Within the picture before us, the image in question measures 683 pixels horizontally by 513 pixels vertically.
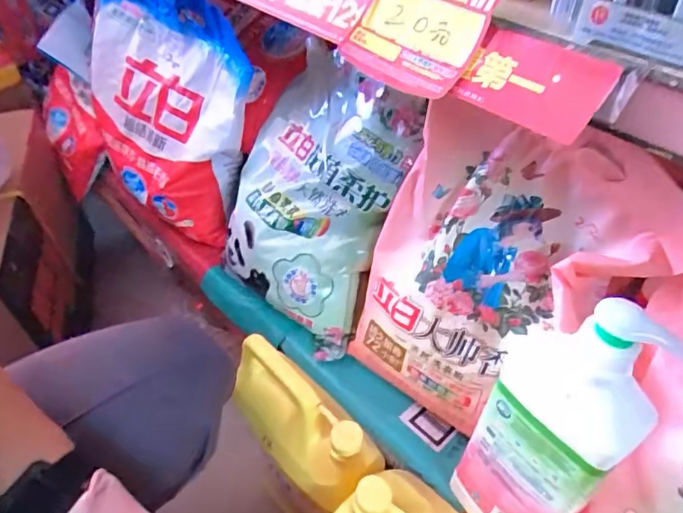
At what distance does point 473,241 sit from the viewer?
47.9cm

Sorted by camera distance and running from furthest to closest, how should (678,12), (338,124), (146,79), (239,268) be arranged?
1. (146,79)
2. (239,268)
3. (338,124)
4. (678,12)

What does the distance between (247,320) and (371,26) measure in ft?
1.381

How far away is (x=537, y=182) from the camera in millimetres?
459

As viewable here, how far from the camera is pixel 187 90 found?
68.3 cm

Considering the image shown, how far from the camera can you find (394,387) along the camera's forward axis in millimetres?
555

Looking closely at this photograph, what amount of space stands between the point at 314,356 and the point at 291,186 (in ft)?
0.643

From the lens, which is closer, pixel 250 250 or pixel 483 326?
pixel 483 326

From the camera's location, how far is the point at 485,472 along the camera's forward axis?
424mm

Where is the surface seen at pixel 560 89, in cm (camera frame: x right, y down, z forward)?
(11.5, -8.8, 27.1)

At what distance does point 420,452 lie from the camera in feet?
1.701

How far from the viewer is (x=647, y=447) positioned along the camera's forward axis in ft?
1.394

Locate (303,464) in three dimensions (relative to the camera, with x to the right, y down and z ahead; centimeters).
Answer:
(-3.7, 19.8, 48.9)

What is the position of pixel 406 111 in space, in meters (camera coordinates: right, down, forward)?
(0.065, -0.143, 0.507)

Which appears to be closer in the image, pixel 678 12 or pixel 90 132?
pixel 678 12

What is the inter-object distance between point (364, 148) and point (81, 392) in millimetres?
340

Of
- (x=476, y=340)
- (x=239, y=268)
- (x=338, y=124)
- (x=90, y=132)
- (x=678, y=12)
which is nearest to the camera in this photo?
(x=678, y=12)

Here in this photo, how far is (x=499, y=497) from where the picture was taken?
0.414 meters

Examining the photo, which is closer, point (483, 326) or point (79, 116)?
point (483, 326)

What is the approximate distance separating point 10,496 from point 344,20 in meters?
0.375

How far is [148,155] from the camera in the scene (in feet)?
2.358

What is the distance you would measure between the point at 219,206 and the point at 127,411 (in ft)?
1.194

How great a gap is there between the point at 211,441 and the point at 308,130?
0.354 metres
